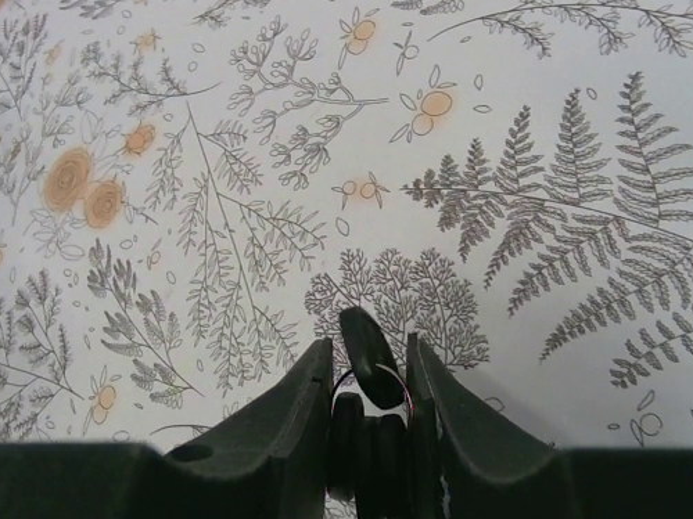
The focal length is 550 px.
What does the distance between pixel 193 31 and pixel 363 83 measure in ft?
0.41

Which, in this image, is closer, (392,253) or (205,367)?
(392,253)

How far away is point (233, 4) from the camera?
0.974ft

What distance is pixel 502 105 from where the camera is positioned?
7.94 inches

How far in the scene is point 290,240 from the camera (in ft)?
0.75

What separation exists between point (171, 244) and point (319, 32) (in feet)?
0.40

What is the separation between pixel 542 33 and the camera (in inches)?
8.01

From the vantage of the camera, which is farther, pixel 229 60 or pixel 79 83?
pixel 79 83

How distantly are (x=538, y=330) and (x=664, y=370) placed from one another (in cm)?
3.8

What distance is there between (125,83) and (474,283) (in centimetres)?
24.3

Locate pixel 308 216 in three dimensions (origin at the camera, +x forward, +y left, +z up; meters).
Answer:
(0.228, 0.016, 0.018)

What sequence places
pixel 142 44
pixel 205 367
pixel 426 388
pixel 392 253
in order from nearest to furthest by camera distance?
pixel 426 388
pixel 392 253
pixel 205 367
pixel 142 44

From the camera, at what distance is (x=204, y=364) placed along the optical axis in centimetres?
23.0

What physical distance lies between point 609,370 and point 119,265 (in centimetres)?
22.5

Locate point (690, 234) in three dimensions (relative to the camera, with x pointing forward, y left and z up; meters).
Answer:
(0.158, -0.104, 0.008)

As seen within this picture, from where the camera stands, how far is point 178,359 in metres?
0.24

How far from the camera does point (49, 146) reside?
1.109 feet

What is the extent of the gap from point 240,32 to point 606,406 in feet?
0.81

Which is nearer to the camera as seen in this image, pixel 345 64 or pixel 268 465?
pixel 268 465

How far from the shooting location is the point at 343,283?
21.0 cm

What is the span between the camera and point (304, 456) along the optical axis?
8.3 centimetres

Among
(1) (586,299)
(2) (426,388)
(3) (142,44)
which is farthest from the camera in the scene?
(3) (142,44)

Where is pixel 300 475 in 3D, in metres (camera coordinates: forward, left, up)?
(0.076, 0.007, -0.031)
